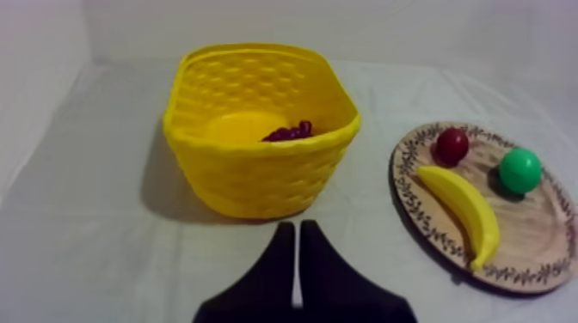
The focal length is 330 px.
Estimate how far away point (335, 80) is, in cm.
38.4
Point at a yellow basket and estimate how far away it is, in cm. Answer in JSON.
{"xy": [257, 176], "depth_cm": 29.2}
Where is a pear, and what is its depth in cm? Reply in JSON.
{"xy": [520, 169], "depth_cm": 37.5}
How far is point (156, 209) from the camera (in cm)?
35.3
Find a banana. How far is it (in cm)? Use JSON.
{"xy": [464, 210], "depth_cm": 35.3}
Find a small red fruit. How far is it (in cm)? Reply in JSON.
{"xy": [451, 144], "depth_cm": 42.6}
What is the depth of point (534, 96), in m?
0.692
